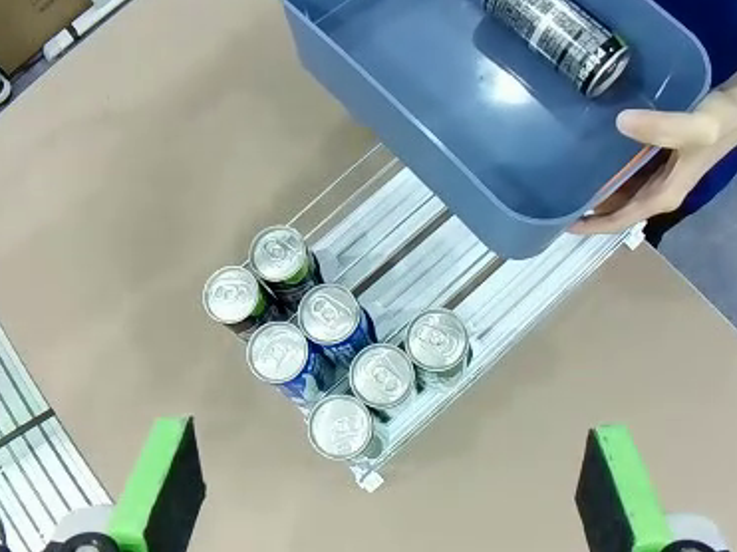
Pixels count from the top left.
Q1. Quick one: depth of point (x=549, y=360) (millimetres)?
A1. 690

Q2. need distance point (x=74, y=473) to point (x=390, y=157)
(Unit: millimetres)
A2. 560

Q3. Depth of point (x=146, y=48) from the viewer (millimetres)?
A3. 863

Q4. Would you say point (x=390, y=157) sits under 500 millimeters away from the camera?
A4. no

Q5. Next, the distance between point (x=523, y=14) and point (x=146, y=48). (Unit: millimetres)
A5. 554

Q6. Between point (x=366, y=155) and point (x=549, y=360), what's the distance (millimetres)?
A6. 296

